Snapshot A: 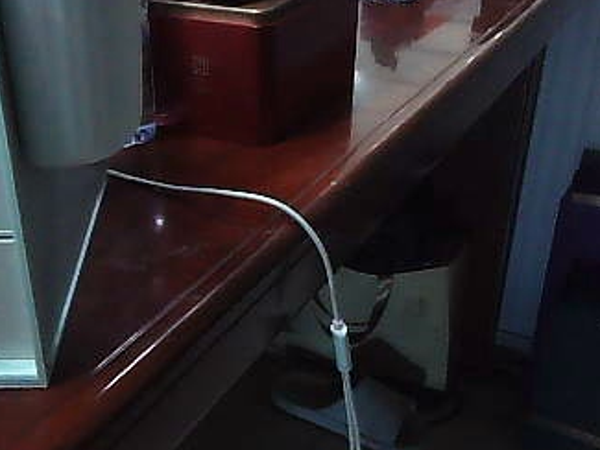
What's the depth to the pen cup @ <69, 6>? 0.274 m
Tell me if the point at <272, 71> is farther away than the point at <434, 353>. no
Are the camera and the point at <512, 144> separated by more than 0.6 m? yes
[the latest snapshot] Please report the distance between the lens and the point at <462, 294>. 1.324 m
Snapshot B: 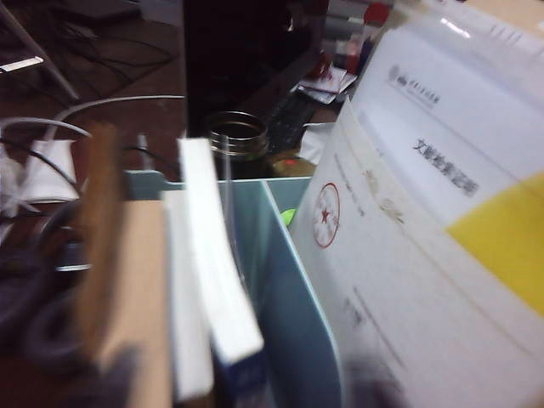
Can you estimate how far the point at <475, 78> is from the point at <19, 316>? 0.385 m
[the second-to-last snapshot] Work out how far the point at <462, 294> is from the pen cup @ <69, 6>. 1.113 m
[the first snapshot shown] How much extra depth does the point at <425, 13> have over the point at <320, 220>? 0.359 m
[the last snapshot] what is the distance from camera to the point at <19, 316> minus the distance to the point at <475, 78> 0.174 m
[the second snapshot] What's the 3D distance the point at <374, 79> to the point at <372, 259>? 0.105 m
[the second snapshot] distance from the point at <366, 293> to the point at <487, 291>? 0.065 m
